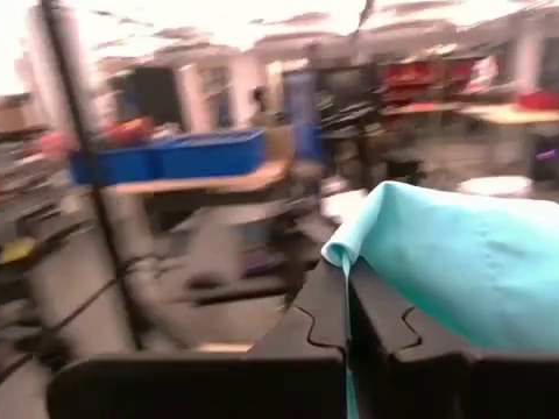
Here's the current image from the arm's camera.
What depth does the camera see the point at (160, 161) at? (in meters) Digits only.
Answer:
1.986
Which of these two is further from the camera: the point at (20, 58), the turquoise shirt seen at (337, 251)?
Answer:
point at (20, 58)
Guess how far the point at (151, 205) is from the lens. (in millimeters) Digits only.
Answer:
2602
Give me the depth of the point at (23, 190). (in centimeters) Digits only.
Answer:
283.8
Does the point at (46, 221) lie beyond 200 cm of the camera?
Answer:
Yes.
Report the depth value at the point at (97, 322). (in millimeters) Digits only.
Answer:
2405
